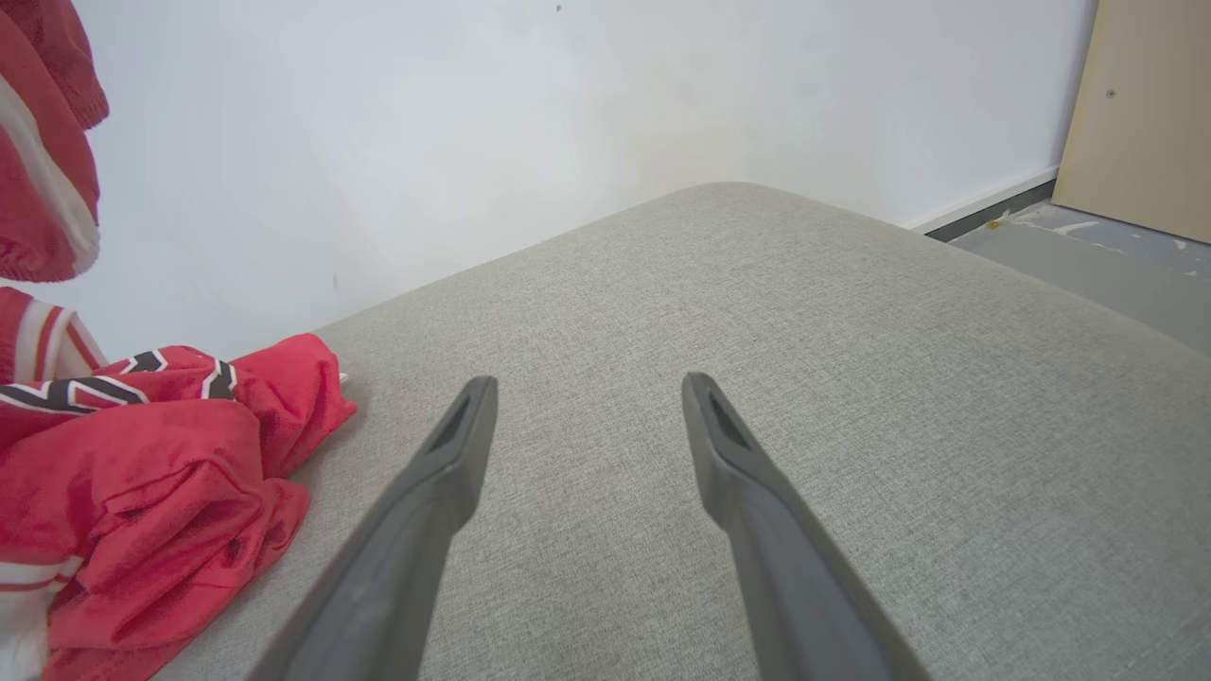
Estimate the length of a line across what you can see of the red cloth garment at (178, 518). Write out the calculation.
Physical size ~ 13.0 cm
Edge pixels: (163, 348), (190, 640)
Apparent size = sqrt((190 - 163)**2 + (640 - 348)**2) = 293 px
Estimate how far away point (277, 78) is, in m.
0.482
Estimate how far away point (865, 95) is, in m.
0.701
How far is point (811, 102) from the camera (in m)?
0.679
